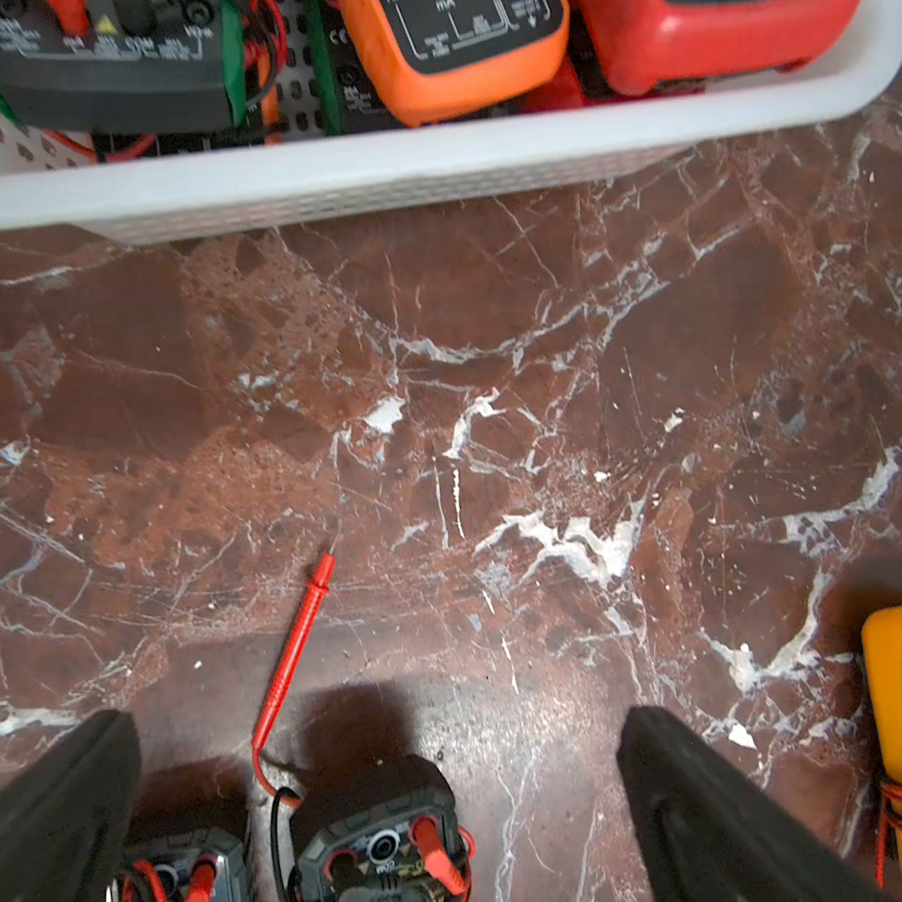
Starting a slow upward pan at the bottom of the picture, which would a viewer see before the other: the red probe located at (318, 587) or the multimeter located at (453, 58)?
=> The red probe.
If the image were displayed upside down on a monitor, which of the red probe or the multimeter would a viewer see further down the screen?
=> The multimeter.
